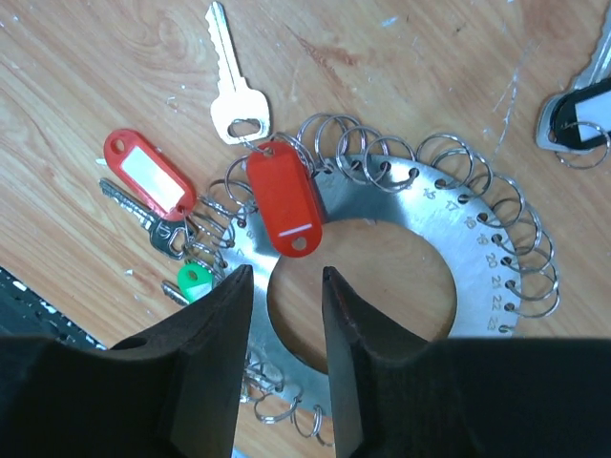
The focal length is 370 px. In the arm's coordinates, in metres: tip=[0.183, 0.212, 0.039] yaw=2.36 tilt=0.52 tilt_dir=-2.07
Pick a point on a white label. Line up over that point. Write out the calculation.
White label: pixel (138, 166)
Going straight down, the gripper lands at: (291, 263)
Offset right in the picture ≈ -0.073 m
Offset up in the picture ≈ 0.036 m
Picture right, in the arm's axes = (cos(yaw), sin(yaw)) = (cos(2.36), sin(2.36)) = (-0.710, 0.704)
Picture up, in the arm's axes = (-sin(yaw), cos(yaw)) = (-0.704, -0.710)
Move = offset right × picture right + offset up × picture up = -0.073 × (-0.710, 0.704) + 0.036 × (-0.704, -0.710) = (0.026, -0.077) m
Target = tip + move = (0.183, 0.212) + (0.026, -0.077) = (0.209, 0.135) m
Distance to move = √(0.026² + (-0.077)²) = 0.081 m
Already lined up (within 0.02 m)? 0.081 ≥ 0.02, so no
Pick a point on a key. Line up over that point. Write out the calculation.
Key: pixel (239, 104)
Going straight down, the gripper lands at: (291, 263)
Offset right in the picture ≈ -0.024 m
Offset up in the picture ≈ 0.064 m
Picture right, in the arm's axes = (cos(yaw), sin(yaw)) = (cos(2.36), sin(2.36)) = (-0.710, 0.704)
Picture up, in the arm's axes = (-sin(yaw), cos(yaw)) = (-0.704, -0.710)
Move = offset right × picture right + offset up × picture up = -0.024 × (-0.710, 0.704) + 0.064 × (-0.704, -0.710) = (-0.028, -0.062) m
Target = tip + move = (0.183, 0.212) + (-0.028, -0.062) = (0.155, 0.150) m
Distance to move = √((-0.028)² + (-0.062)²) = 0.068 m
Already lined up (within 0.02 m)? 0.068 ≥ 0.02, so no
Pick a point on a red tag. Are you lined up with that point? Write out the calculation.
Red tag: pixel (166, 191)
Going straight down, the gripper lands at: (291, 263)
Offset right in the picture ≈ -0.061 m
Offset up in the picture ≈ 0.026 m
Picture right, in the arm's axes = (cos(yaw), sin(yaw)) = (cos(2.36), sin(2.36)) = (-0.710, 0.704)
Picture up, in the arm's axes = (-sin(yaw), cos(yaw)) = (-0.704, -0.710)
Move = offset right × picture right + offset up × picture up = -0.061 × (-0.710, 0.704) + 0.026 × (-0.704, -0.710) = (0.025, -0.061) m
Target = tip + move = (0.183, 0.212) + (0.025, -0.061) = (0.208, 0.151) m
Distance to move = √(0.025² + (-0.061)²) = 0.066 m
Lined up (within 0.02 m)? 0.066 ≥ 0.02, so no
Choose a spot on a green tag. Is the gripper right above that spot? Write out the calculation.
Green tag: pixel (196, 281)
Going straight down, the gripper lands at: (291, 263)
Offset right in the picture ≈ -0.050 m
Offset up in the picture ≈ -0.020 m
Picture right, in the arm's axes = (cos(yaw), sin(yaw)) = (cos(2.36), sin(2.36)) = (-0.710, 0.704)
Picture up, in the arm's axes = (-sin(yaw), cos(yaw)) = (-0.704, -0.710)
Move = offset right × picture right + offset up × picture up = -0.050 × (-0.710, 0.704) + (-0.020) × (-0.704, -0.710) = (0.050, -0.021) m
Target = tip + move = (0.183, 0.212) + (0.050, -0.021) = (0.233, 0.191) m
Distance to move = √(0.050² + (-0.021)²) = 0.054 m
Lined up (within 0.02 m)? 0.054 ≥ 0.02, so no
